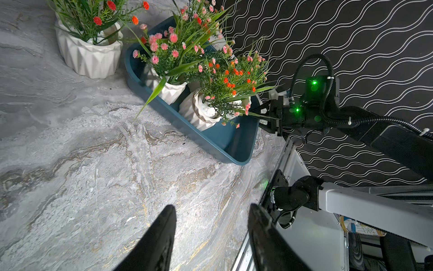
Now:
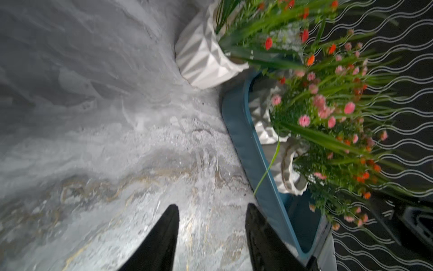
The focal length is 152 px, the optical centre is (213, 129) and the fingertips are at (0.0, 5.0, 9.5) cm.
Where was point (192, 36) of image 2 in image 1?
[59, 40]
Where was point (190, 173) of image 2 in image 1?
[119, 142]
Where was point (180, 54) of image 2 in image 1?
[65, 58]
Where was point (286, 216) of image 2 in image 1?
[215, 146]
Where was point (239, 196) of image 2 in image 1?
[178, 145]
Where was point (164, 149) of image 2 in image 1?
[85, 132]
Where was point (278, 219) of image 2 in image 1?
[214, 150]
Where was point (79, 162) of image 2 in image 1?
[9, 161]
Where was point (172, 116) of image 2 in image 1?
[83, 107]
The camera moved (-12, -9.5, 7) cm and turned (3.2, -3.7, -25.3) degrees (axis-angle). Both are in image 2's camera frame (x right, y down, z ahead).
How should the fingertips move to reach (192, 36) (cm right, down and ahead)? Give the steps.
Same point in image 1: (59, 40)
Lens distortion: small
Corrected for the turn = (59, 40) rotated by (-3.2, 3.7, 25.3) degrees = (128, 5)
Shift in x = 128 - 192 = -64 px
Pixels from centre = 128 - 213 = -85 px
Depth = (focal length * move right - pixels from centre * move ahead) / shift = (152 * (-12) - (-85) * 7) / (-64) = (-1824 - (-595)) / (-64) = -1229 / (-64) = 19.2 cm
Right of the camera ≈ -2.7 cm
Down from the camera ≈ -11.0 cm
Offset = (right, down, depth) - fingertips = (-2.7, -11.0, 19.2) - (0.0, 5.0, 9.5) = (-2.7, -16.0, 9.7) cm
Would closing now pinch that exact spot? no
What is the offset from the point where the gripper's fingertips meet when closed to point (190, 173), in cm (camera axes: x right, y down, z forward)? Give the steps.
Same point in image 1: (119, 142)
Lens distortion: small
Corrected for the turn = (119, 142) rotated by (-3.2, 3.7, 25.3) degrees = (133, 112)
Shift in y = 112 - 173 = -61 px
Pixels from centre = 112 - 129 = -17 px
Depth = (focal length * move down - pixels from centre * move ahead) / shift = (152 * (-9.5) - (-17) * 7) / (-61) = (-1444 - (-119)) / (-61) = -1325 / (-61) = 21.7 cm
Right of the camera ≈ -3.3 cm
Down from the camera ≈ 5.8 cm
Offset = (right, down, depth) - fingertips = (-3.3, 5.8, 21.7) - (0.0, 5.0, 9.5) = (-3.3, 0.8, 12.2) cm
Would closing now pinch that exact spot? no
